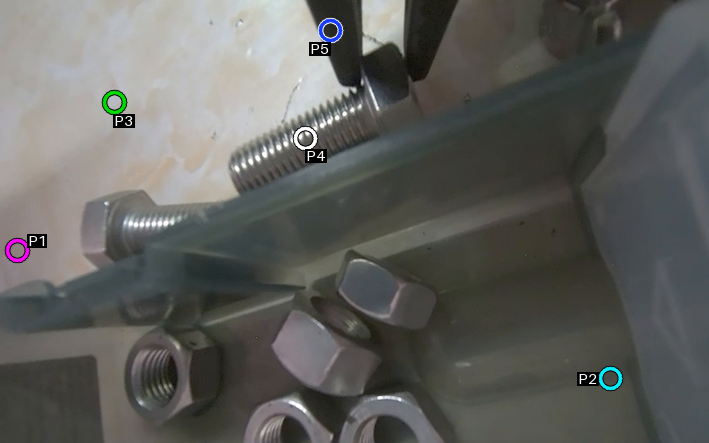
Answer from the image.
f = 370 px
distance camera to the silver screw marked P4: 98 millimetres
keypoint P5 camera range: 80 millimetres
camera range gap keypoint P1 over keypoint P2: 94 millimetres
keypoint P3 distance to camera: 156 millimetres
